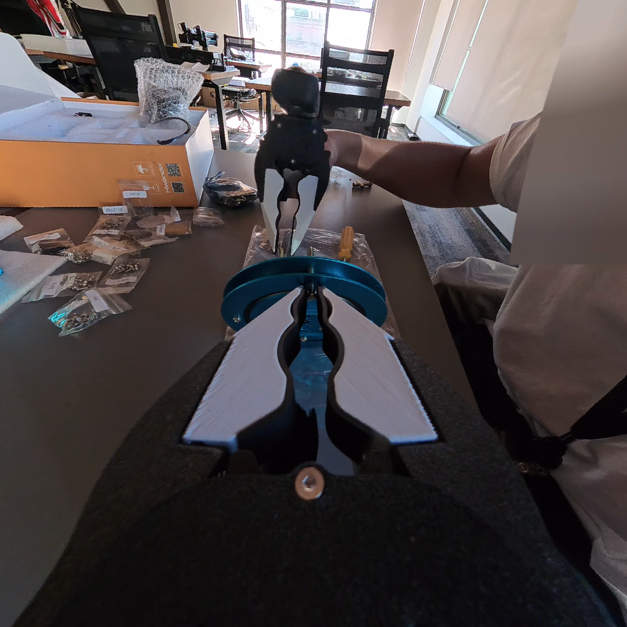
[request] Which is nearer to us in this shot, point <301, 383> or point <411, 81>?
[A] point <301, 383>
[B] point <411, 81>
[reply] A
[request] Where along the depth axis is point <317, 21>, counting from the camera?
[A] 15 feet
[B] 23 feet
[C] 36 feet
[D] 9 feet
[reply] A
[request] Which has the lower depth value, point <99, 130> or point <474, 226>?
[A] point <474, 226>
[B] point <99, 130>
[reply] B
